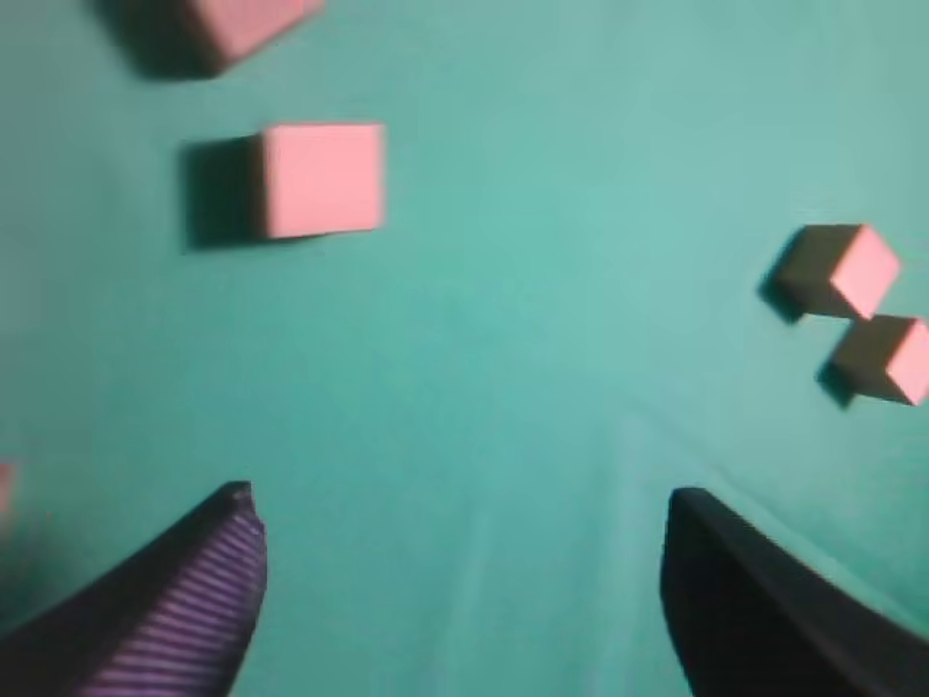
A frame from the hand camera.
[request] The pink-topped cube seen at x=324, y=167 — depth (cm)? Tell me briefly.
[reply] In this image, the depth of the pink-topped cube seen at x=324, y=167 is roughly 20.4 cm.
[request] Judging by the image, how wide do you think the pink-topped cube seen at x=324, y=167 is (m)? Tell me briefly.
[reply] To fit around the pink-topped cube seen at x=324, y=167, the fingers should spread 0.034 m.
